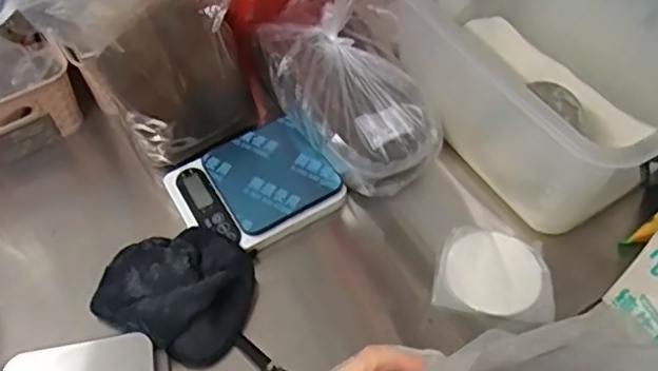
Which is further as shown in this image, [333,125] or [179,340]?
[333,125]

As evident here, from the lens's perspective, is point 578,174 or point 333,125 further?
point 333,125

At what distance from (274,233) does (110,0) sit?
293 millimetres

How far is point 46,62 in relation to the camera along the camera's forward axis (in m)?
0.745

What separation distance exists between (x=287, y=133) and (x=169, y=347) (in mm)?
276

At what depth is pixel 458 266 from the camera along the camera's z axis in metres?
0.680

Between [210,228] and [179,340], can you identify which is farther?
[210,228]

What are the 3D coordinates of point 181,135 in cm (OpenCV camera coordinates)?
(-17.0, -5.8, 73.0)

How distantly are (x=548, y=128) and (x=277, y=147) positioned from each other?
299 mm

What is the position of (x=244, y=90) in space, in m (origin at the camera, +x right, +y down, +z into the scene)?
(-0.099, -0.111, 0.734)

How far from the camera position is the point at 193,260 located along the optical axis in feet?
2.125

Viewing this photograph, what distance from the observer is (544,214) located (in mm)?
677

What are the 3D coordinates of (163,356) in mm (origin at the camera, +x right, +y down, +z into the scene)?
(-159, 165, 609)

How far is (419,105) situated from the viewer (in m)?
0.724

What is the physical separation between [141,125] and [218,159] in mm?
93

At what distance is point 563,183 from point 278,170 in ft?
0.987

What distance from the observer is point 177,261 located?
0.638 metres

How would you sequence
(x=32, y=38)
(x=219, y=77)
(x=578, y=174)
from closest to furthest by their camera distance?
(x=578, y=174) < (x=219, y=77) < (x=32, y=38)

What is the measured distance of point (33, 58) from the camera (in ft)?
2.426

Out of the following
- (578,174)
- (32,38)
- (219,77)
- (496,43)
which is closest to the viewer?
(578,174)

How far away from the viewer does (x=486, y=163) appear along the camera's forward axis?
71.8 cm

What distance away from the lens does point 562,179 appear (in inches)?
24.24

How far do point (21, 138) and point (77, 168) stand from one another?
8.5 cm
